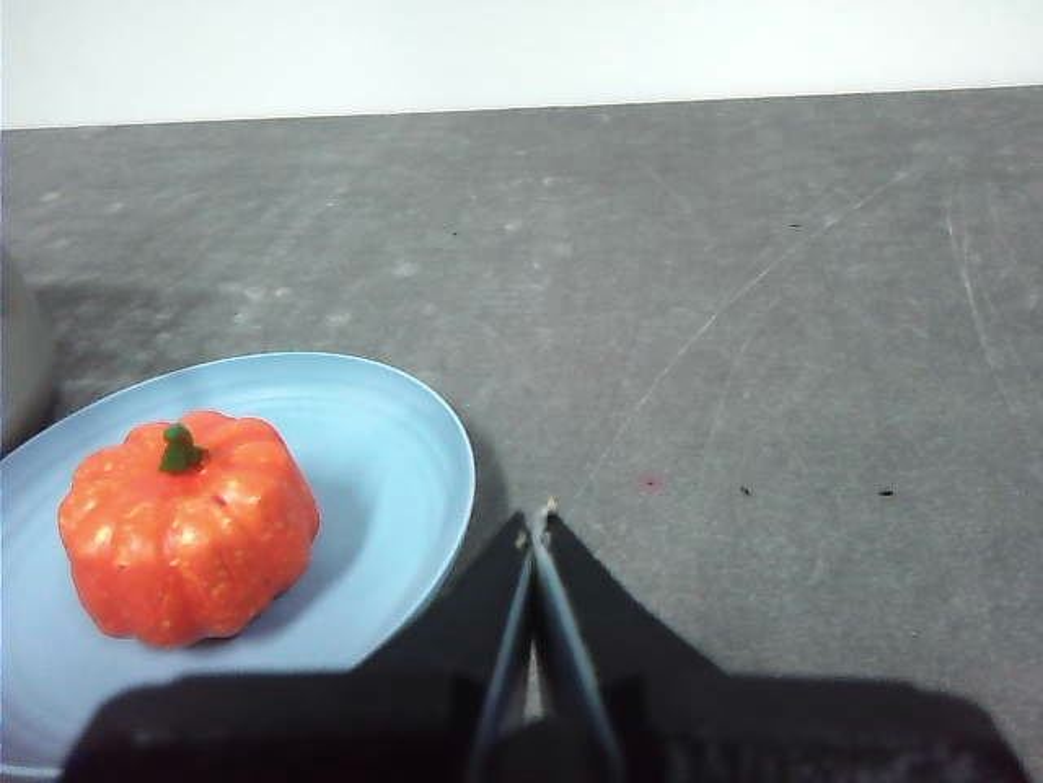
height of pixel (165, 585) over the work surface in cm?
4.2

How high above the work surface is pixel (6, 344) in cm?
6.1

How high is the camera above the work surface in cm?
21.3

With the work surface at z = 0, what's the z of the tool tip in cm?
11.2

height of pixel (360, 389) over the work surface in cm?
1.6

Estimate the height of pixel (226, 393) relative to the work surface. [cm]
1.5

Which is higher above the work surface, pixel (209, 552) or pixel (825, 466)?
pixel (209, 552)

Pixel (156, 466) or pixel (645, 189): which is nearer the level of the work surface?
pixel (645, 189)

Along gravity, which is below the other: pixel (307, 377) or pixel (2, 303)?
pixel (307, 377)

